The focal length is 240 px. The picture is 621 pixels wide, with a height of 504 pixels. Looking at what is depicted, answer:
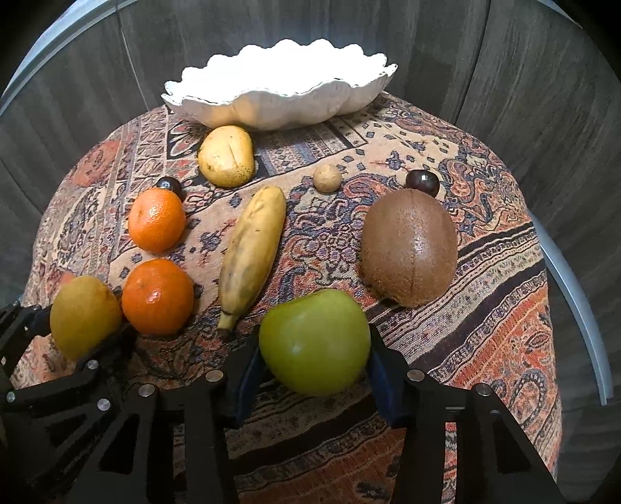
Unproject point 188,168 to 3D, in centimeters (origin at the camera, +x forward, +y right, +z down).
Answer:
(20.1, -12.6, -9.9)

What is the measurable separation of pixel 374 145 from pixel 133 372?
0.273 metres

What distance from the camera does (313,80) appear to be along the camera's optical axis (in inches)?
11.18

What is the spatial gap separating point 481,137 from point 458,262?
0.267 m

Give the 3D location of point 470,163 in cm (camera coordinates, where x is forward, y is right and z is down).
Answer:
(20.2, 17.1, -11.3)

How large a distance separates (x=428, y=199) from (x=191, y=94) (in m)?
0.316

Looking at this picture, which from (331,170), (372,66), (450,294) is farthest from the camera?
(372,66)

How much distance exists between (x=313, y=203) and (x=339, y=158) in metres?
0.061

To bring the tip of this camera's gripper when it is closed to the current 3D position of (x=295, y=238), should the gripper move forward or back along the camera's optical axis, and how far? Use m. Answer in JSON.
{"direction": "forward", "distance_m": 0.029}

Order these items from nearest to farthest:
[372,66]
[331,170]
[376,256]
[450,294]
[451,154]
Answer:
1. [376,256]
2. [450,294]
3. [331,170]
4. [451,154]
5. [372,66]

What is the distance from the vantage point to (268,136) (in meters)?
0.220

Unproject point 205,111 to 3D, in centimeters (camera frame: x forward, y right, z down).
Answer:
(16.2, -9.5, -13.7)

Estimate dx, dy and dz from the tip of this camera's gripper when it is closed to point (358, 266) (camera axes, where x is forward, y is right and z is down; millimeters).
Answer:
(19, 27, -37)

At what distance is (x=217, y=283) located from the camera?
144 mm

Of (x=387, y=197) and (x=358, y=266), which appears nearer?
(x=387, y=197)

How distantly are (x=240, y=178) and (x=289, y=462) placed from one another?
193 millimetres

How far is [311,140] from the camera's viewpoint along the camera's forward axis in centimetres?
21.4

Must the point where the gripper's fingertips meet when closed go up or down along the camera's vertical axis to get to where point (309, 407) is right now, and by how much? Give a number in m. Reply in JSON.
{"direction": "down", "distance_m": 0.035}

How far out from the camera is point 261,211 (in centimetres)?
13.6

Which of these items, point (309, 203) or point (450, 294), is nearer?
point (450, 294)

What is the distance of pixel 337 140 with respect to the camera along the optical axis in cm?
21.2

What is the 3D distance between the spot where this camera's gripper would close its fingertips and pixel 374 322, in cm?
3.4

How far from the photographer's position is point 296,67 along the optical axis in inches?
10.75

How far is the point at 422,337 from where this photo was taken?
0.410 feet

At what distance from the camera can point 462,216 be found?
0.547 feet

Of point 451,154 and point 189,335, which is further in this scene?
point 451,154

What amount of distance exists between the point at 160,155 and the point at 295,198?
0.189 m
